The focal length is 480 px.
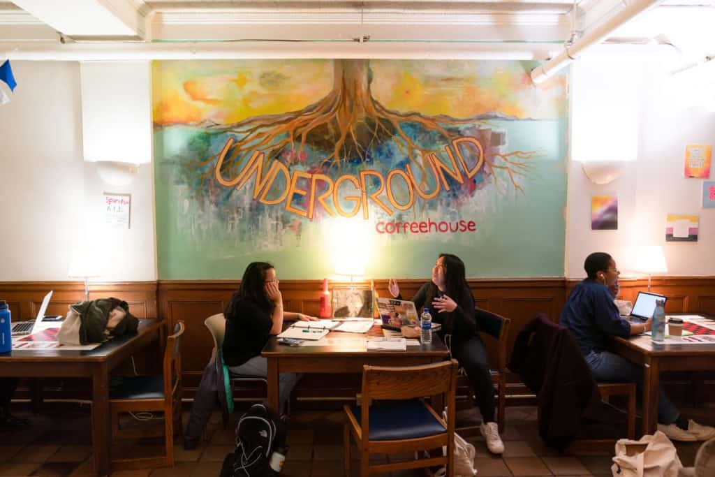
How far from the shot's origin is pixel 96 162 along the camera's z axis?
3916 mm

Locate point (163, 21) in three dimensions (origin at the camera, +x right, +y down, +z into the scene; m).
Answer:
(-1.56, -1.75, 3.88)

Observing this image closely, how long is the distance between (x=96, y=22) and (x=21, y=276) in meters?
2.18

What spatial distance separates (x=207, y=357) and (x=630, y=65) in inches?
171

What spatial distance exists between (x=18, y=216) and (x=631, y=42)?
5223 millimetres

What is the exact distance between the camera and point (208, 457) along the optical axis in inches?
127

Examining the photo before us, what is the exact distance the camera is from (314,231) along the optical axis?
13.3ft

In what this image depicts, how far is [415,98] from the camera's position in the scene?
4.01 metres

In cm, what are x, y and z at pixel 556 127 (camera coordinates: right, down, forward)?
(167, -93, 405)

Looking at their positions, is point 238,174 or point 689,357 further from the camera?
point 238,174

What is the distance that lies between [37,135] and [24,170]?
0.30 m

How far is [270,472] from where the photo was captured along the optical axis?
2.79m

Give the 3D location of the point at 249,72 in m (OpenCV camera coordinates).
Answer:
(-0.89, -1.37, 3.97)

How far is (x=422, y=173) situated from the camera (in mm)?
4047

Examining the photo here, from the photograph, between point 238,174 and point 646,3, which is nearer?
point 646,3

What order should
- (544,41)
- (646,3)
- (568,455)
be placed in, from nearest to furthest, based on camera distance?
(646,3) < (568,455) < (544,41)

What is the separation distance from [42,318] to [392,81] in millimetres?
3317

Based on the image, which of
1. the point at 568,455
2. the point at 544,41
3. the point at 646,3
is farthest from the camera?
the point at 544,41

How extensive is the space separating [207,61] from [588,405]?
12.5ft

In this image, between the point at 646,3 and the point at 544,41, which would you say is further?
the point at 544,41

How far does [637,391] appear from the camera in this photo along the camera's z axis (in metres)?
3.41

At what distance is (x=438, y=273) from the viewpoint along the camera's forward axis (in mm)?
3697

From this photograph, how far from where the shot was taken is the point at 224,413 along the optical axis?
3.56m
